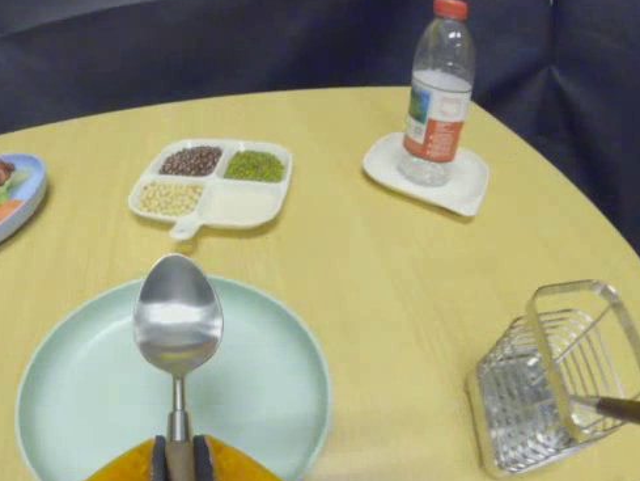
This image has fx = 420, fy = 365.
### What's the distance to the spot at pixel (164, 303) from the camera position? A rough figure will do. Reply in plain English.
Its depth is about 0.17 metres.

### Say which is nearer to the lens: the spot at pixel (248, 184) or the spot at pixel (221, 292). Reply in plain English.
The spot at pixel (221, 292).

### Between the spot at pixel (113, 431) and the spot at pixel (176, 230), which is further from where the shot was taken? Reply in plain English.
The farther one is the spot at pixel (176, 230).

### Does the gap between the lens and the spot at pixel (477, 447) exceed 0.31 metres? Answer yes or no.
no

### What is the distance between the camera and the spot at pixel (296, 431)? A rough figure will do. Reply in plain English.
It's about 0.23 metres away.

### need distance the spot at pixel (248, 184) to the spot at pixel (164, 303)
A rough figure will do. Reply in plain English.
Somewhere around 0.27 metres.

